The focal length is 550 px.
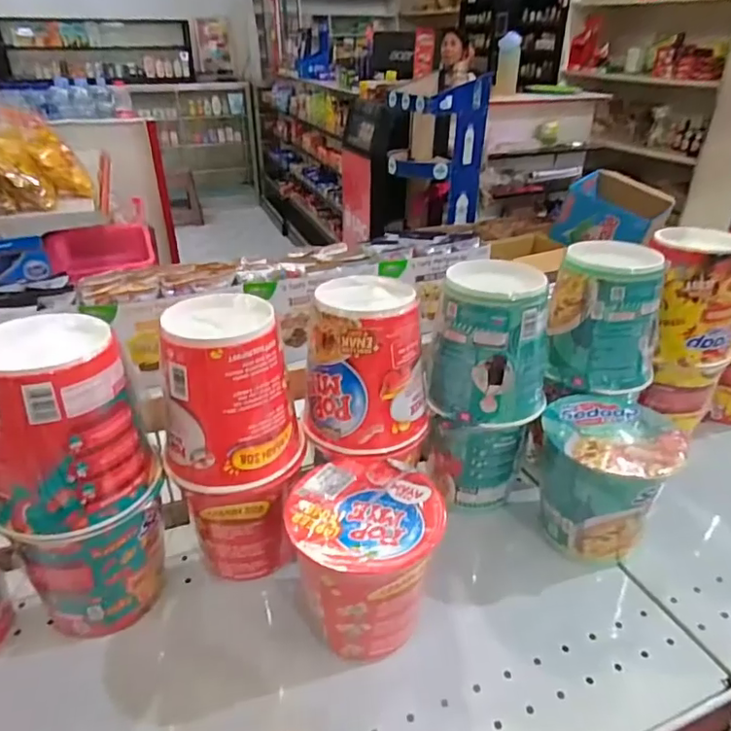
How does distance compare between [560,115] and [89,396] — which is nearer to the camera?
[89,396]

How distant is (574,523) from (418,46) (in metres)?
2.442

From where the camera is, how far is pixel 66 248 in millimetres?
1693

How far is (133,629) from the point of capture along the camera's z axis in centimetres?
40.3

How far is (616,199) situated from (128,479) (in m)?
2.153

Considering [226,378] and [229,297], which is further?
[229,297]

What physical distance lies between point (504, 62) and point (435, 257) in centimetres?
222.4

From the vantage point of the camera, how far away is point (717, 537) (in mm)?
478

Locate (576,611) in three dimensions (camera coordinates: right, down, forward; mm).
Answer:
(164, 191, 423)

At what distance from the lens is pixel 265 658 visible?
1.275ft

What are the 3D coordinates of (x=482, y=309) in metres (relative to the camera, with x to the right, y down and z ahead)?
(0.089, -0.042, 0.414)

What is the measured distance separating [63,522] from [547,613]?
0.350 m

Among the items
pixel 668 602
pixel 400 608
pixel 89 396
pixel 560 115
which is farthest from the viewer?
pixel 560 115

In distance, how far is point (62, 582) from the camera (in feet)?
1.219

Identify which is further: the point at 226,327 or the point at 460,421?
the point at 460,421

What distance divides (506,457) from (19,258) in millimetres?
1290

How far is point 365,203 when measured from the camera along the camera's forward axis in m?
2.667

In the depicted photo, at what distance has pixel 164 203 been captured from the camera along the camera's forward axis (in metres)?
2.162

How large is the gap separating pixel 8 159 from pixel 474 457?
1351mm

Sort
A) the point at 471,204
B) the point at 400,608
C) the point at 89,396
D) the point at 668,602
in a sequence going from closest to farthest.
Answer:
the point at 89,396 → the point at 400,608 → the point at 668,602 → the point at 471,204

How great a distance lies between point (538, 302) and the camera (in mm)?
415

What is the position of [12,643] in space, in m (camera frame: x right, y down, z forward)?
(-0.254, 0.200, 0.393)

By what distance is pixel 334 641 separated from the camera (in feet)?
1.216
